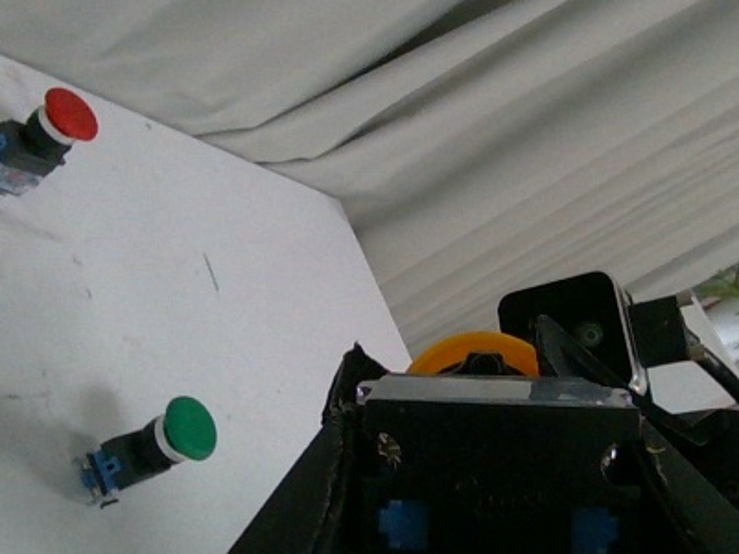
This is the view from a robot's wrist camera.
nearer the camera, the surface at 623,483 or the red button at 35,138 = surface at 623,483
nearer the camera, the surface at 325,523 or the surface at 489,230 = surface at 325,523
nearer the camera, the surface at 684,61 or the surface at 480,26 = surface at 480,26
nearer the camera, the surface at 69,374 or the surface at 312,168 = surface at 69,374
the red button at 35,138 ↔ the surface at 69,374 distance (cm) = 14.7
